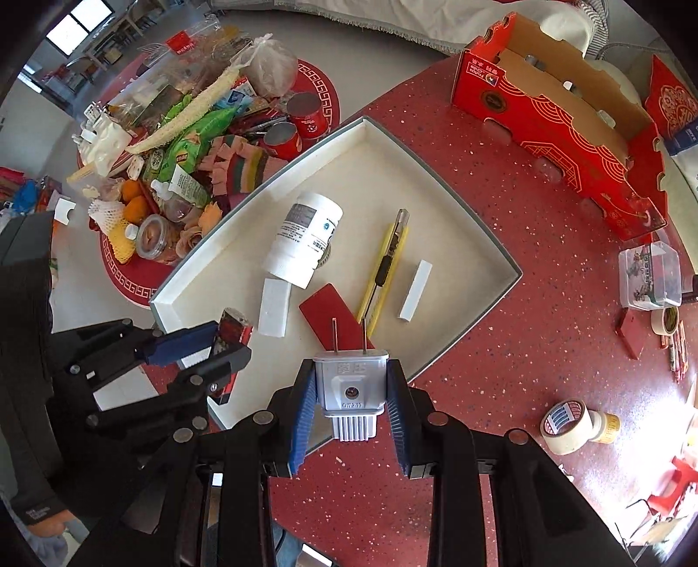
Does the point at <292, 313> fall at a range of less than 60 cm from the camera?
Yes

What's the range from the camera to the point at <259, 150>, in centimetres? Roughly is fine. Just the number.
42

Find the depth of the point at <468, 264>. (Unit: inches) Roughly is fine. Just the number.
9

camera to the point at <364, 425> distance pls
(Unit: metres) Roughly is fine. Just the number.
0.12

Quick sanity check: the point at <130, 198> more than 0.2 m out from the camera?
Yes

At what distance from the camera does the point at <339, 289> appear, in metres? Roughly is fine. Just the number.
0.24

